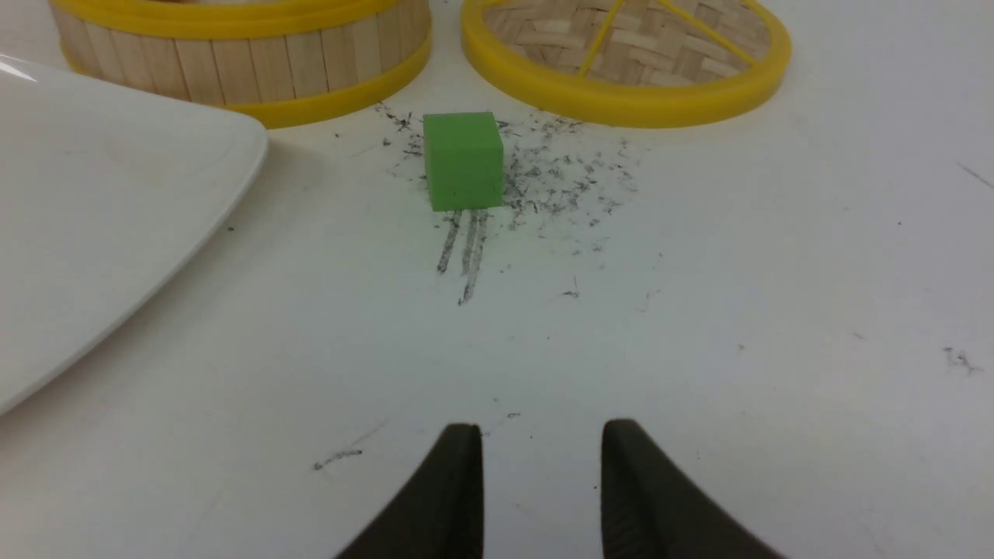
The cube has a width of four centimetres.
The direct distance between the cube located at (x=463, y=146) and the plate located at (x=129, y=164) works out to seventeen centimetres.
